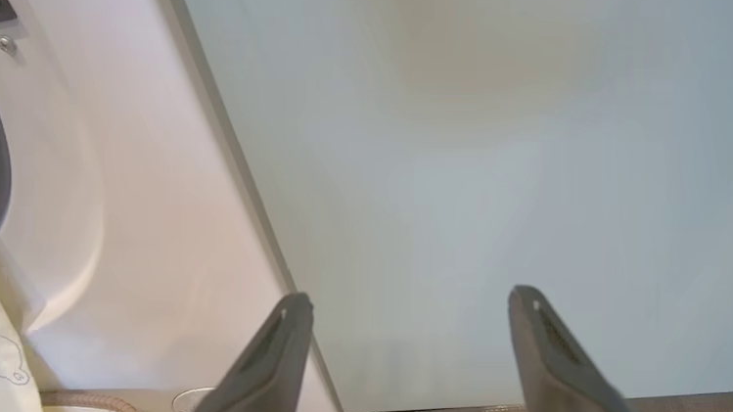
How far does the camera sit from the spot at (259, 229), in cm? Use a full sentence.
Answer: The spot at (259, 229) sits 33.0 centimetres from the camera.
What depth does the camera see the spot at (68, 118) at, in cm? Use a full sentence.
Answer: Measured from the camera, the spot at (68, 118) is 30.2 centimetres away.
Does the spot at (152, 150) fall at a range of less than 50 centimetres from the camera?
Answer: Yes.
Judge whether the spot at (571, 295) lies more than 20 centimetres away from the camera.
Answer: Yes.
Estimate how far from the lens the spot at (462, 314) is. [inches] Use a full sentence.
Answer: The spot at (462, 314) appears at a camera distance of 14.3 inches.
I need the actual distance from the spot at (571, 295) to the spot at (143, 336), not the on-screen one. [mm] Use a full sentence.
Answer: The real-world distance between the spot at (571, 295) and the spot at (143, 336) is approximately 350 millimetres.
